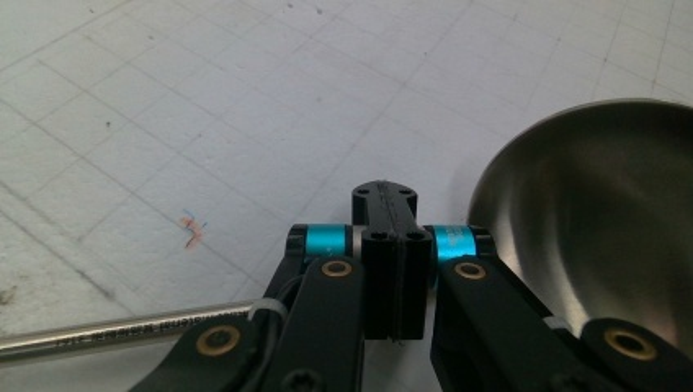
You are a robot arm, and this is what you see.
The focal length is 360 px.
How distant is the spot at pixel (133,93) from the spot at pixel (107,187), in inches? 1.6
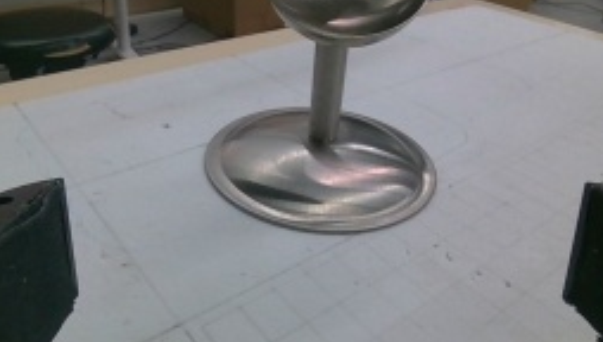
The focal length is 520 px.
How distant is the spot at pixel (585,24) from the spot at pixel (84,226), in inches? 136.9
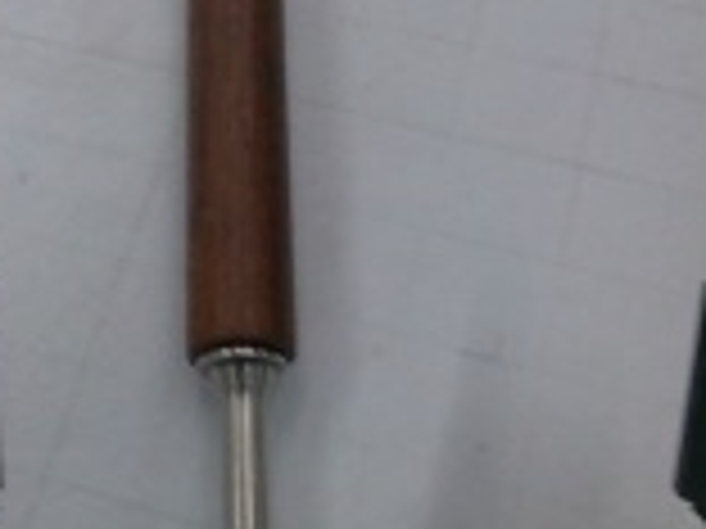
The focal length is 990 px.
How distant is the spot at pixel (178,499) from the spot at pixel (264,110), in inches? 2.6
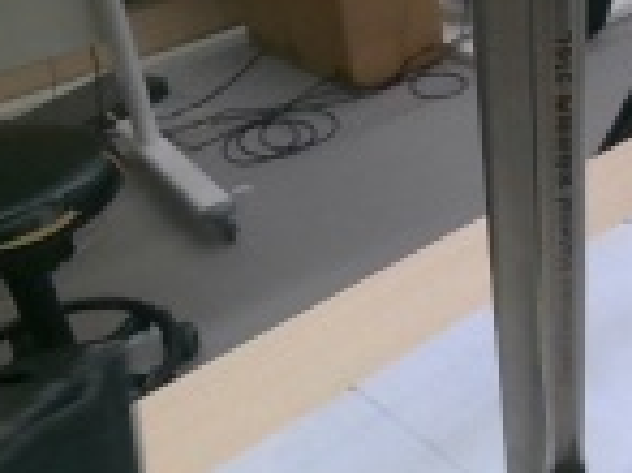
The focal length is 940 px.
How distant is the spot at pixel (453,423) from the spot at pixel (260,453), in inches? 3.4
